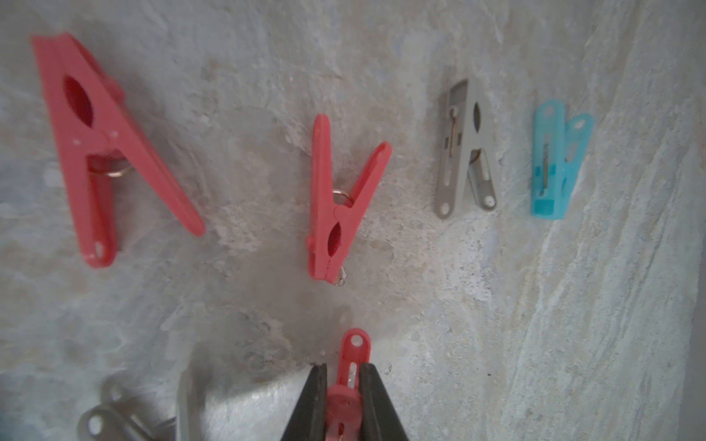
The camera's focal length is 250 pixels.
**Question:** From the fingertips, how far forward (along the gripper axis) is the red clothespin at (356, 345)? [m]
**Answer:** 0.014 metres

